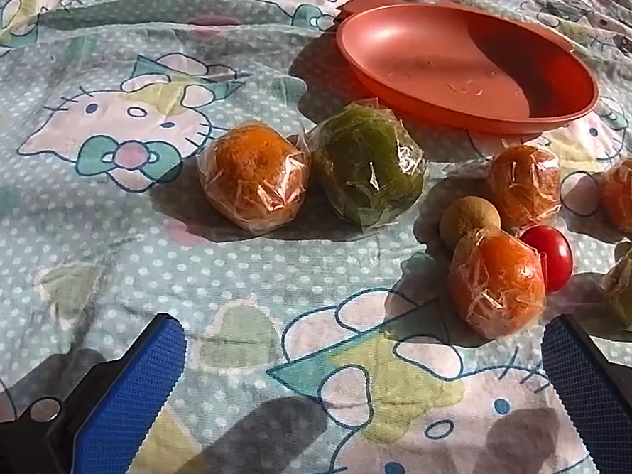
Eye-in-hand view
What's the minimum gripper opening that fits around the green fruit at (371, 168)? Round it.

Around 4 centimeters

